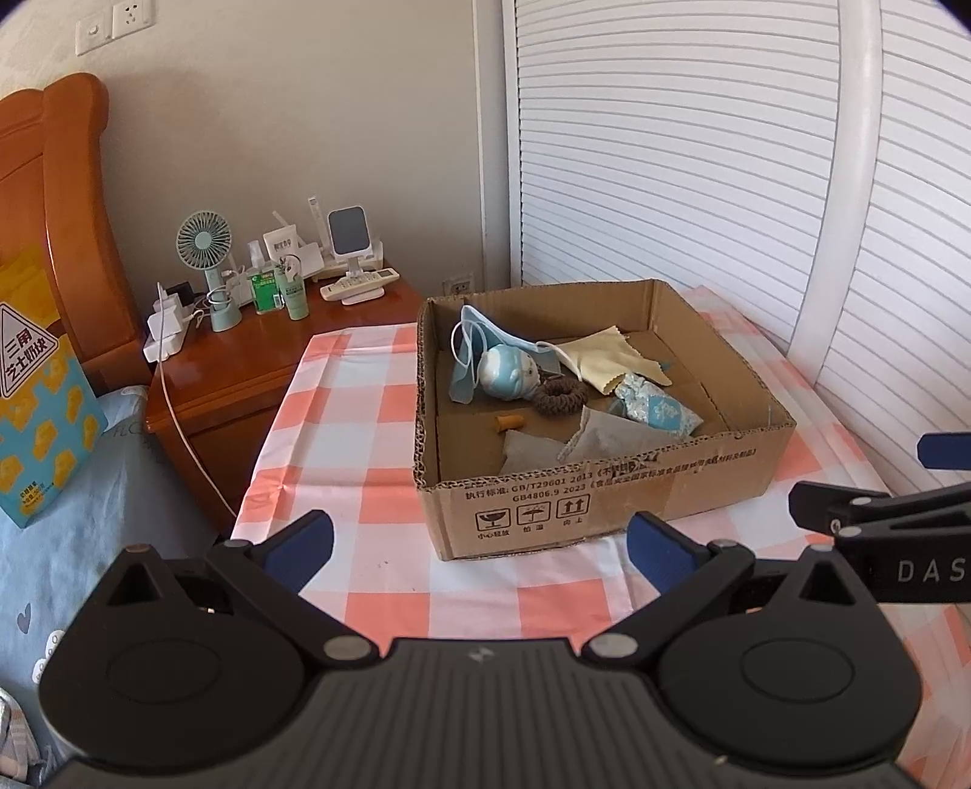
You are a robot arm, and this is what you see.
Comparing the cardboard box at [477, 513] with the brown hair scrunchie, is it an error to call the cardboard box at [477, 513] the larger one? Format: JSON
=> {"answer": "no"}
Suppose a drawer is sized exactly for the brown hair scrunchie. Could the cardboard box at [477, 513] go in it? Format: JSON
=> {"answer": "no"}
